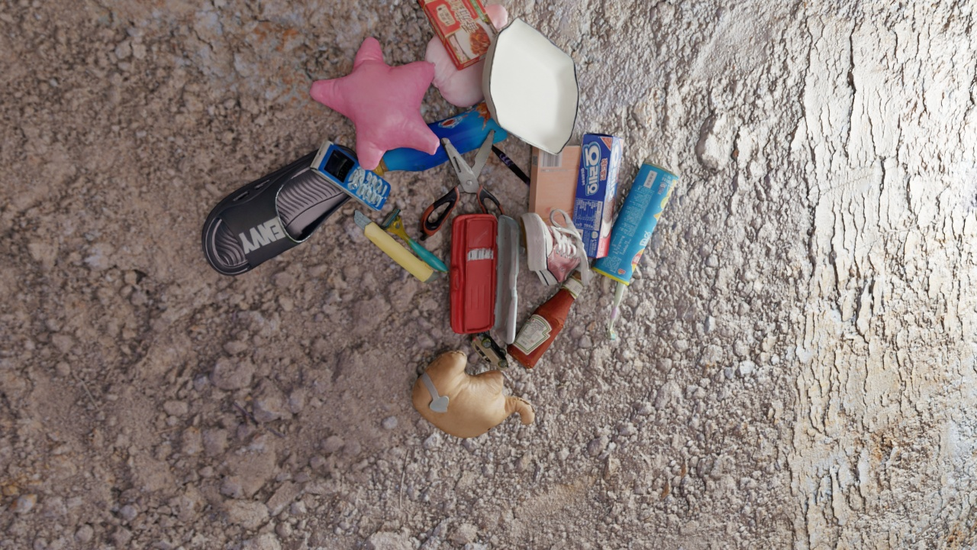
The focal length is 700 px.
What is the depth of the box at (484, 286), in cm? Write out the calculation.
Edges: (502, 214), (498, 341)
Actual span parallel to the image plane ~ 20.2 cm
Span in the image = sqrt((502 - 498)**2 + (341 - 214)**2) = 127 px
Depth = focal length * actual span / span in the image = 700 * 20.2 / 127 = 111.3 cm
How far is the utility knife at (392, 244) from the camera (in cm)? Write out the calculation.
Edges: (354, 217), (431, 280)
Actual span parallel to the image plane ~ 16.0 cm
Span in the image = sqrt((431 - 354)**2 + (280 - 217)**2) = 99 px
Depth = focal length * actual span / span in the image = 700 * 16.0 / 99 = 113.1 cm
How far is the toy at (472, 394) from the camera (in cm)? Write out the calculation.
Edges: (425, 366), (531, 422)
Actual span parallel to the image plane ~ 20.6 cm
Span in the image = sqrt((531 - 425)**2 + (422 - 366)**2) = 120 px
Depth = focal length * actual span / span in the image = 700 * 20.6 / 120 = 120.2 cm
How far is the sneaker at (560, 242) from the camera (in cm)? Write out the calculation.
Edges: (556, 209), (556, 285)
Actual span parallel to the image plane ~ 12.0 cm
Span in the image = 285 - 209 = 76 px
Depth = focal length * actual span / span in the image = 700 * 12.0 / 76 = 110.5 cm
